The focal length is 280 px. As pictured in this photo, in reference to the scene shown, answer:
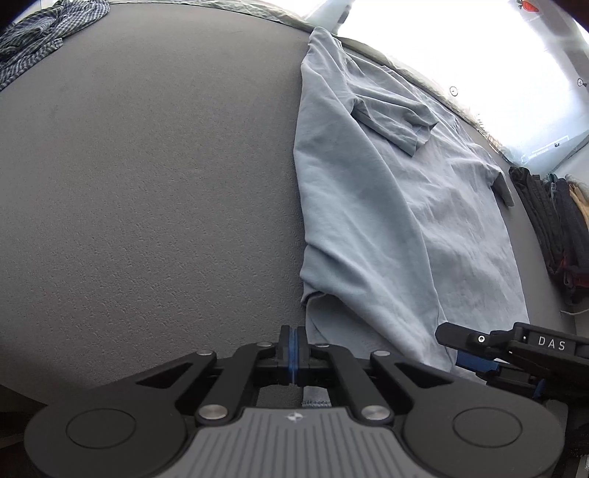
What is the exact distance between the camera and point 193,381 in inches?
2.89

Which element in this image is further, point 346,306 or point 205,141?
point 205,141

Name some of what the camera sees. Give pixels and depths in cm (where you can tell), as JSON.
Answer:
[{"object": "short sleeve", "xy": [394, 121], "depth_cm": 33.7}, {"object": "crumpled checked shirt", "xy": [44, 33]}, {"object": "grey desk", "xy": [147, 183], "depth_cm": 18.7}, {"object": "light blue T-shirt", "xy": [386, 205], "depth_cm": 23.7}]

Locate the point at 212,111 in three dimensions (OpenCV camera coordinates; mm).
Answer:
(-83, -161, 243)

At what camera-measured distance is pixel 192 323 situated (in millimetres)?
161

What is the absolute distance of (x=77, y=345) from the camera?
0.126 meters

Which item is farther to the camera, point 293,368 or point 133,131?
point 133,131

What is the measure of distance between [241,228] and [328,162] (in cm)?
11.3

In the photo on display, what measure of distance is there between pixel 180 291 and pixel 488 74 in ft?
2.825

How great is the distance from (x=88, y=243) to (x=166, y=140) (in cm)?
11.6

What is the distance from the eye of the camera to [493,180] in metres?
0.417

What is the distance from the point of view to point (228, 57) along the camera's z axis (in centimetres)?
30.4

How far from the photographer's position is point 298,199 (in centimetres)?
23.1

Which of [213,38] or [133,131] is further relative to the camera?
[213,38]

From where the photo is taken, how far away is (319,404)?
0.514ft

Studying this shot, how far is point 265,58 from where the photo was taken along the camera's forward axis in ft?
1.089

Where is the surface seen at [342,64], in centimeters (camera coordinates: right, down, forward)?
(8.4, -34.4, 36.9)

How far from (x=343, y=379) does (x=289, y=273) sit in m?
0.127
